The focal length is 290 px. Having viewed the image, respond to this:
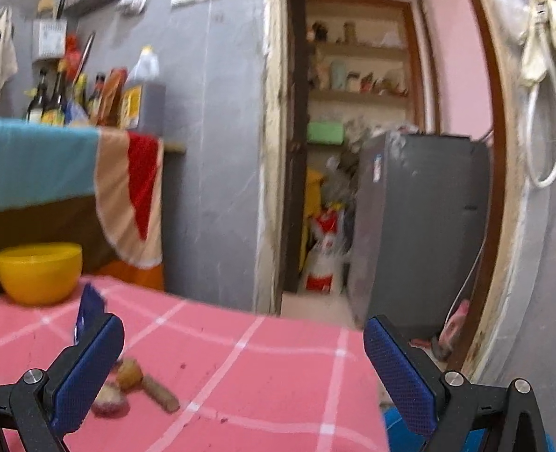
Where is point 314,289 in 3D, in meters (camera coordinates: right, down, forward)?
(0.216, 0.368, 1.646)

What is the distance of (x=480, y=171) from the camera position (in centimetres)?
94.5

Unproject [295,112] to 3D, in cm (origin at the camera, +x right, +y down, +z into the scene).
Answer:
(10.6, -60.7, 146.0)

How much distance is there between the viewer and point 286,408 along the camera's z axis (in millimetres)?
191

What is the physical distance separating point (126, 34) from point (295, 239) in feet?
4.166

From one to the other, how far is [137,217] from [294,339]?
1.383 ft

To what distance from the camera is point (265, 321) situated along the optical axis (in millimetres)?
340

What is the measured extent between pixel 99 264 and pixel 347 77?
1.941m

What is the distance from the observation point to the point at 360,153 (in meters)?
1.427

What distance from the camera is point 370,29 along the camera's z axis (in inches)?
67.92

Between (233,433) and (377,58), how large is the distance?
2265 millimetres

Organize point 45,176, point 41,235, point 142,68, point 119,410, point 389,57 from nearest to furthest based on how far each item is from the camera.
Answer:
1. point 119,410
2. point 45,176
3. point 41,235
4. point 142,68
5. point 389,57

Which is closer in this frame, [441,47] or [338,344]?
[338,344]

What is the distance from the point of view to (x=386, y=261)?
1053 millimetres

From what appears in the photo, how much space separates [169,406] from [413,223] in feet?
3.420

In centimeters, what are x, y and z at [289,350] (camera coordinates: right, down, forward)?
(1.5, 12.8, 27.6)

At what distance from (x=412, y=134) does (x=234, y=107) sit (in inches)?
26.65

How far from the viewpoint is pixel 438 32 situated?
4.217 ft

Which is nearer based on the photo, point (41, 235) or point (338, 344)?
point (338, 344)

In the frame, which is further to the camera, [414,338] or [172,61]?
[414,338]

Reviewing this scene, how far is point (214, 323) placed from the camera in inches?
12.91

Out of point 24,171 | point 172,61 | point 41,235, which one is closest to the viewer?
point 24,171

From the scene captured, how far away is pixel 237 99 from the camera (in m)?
0.681
